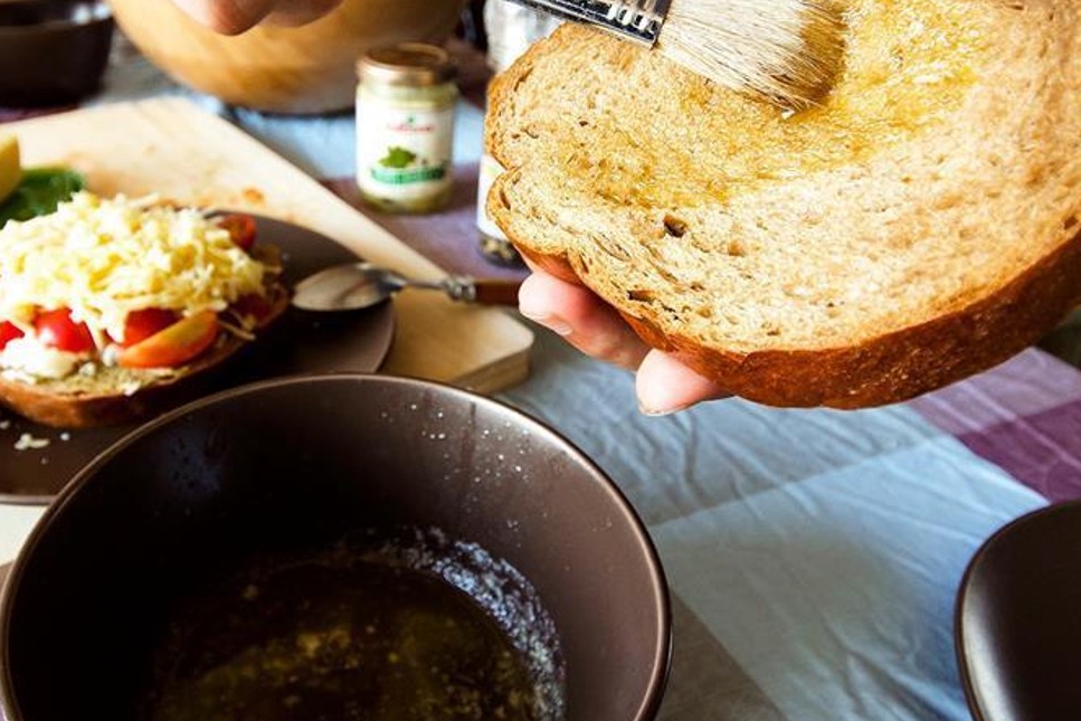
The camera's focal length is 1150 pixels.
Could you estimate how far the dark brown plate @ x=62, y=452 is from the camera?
~38.9 cm
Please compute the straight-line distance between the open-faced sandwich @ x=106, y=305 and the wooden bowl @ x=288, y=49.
~25.1 cm
